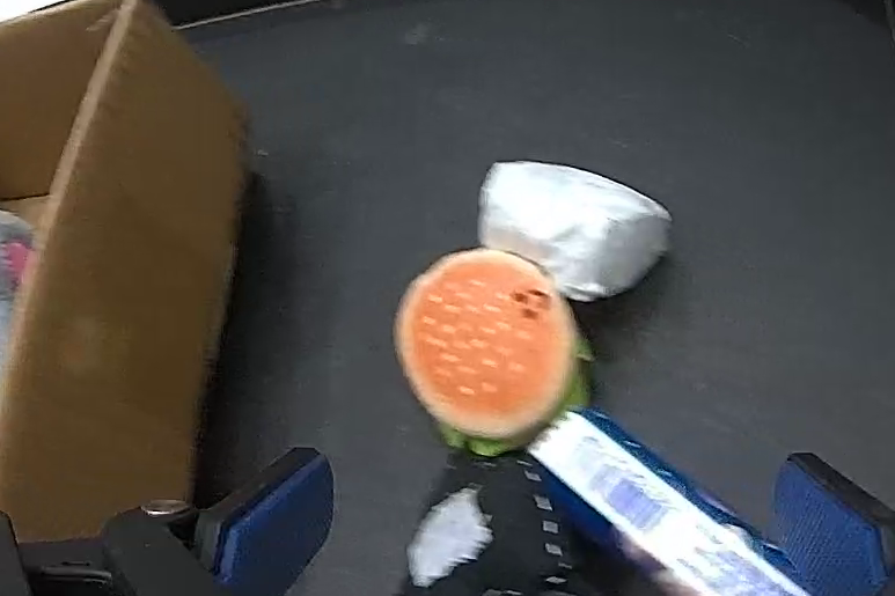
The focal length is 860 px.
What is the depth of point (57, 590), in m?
0.08
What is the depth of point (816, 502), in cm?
11.0
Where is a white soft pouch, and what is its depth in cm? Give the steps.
Location: (576, 234)
Edges: (483, 185), (651, 269)
Size in the image = sqrt((651 - 483)^2 + (269 - 185)^2) = 188 px
Actual size: about 5.4 cm
Depth = focal length * actual size / size in the image = 860 * 5.4 / 188 = 24.7 cm
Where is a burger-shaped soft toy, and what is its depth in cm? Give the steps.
Location: (489, 350)
Edges: (419, 401), (558, 293)
Size in the image = sqrt((558 - 419)^2 + (401 - 293)^2) = 176 px
Actual size: about 4.7 cm
Depth = focal length * actual size / size in the image = 860 * 4.7 / 176 = 23.0 cm
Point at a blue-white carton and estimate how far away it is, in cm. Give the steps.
Location: (668, 541)
Edges: (647, 564), (703, 490)
Size in the image = sqrt((703 - 647)^2 + (564 - 490)^2) = 93 px
Actual size: about 2.0 cm
Depth = focal length * actual size / size in the image = 860 * 2.0 / 93 = 18.5 cm
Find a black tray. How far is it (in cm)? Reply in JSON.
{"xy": [645, 49], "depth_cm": 30.3}
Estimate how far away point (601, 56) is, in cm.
30.5
